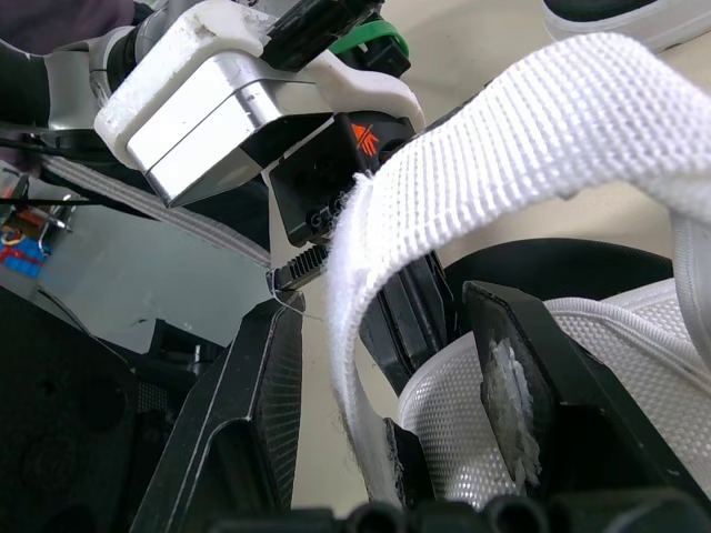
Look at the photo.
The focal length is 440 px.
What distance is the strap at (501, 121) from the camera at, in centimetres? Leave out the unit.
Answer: 6.3
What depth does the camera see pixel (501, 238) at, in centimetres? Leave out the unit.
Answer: 17.7
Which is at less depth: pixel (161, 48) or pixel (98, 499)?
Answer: pixel (161, 48)
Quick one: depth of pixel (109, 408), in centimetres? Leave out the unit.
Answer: 24.0
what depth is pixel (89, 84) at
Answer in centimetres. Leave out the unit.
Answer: 24.6
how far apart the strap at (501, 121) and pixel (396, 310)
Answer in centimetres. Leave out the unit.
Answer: 7.3
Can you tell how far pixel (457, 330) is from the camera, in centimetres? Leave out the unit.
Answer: 12.9
